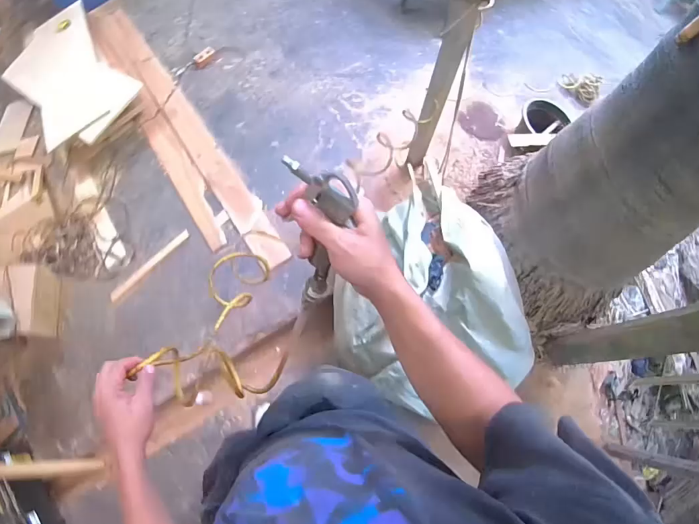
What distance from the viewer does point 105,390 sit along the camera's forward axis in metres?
0.423

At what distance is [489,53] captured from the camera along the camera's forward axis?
207.3 cm

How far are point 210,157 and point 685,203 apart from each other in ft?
5.840

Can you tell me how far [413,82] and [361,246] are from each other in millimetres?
1817

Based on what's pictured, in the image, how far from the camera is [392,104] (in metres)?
1.877

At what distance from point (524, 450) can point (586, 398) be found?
1556 mm

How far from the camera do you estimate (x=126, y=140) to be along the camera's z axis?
5.878ft

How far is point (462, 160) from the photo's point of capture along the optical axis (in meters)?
1.776

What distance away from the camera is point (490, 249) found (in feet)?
3.766

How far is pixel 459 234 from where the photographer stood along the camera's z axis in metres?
1.173

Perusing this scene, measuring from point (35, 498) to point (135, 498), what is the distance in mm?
1654

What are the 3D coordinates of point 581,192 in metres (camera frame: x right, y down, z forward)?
(0.603, -0.200, 0.945)

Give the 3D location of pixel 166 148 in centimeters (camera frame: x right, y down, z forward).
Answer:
(-85.1, -56.9, 178.4)

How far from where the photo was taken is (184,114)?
1882 millimetres

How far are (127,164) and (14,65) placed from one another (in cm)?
151.6

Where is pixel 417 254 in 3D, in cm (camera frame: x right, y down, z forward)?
(17.5, -2.0, 106.3)

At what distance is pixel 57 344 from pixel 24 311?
22.3 cm

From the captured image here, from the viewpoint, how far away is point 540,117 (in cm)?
167.2
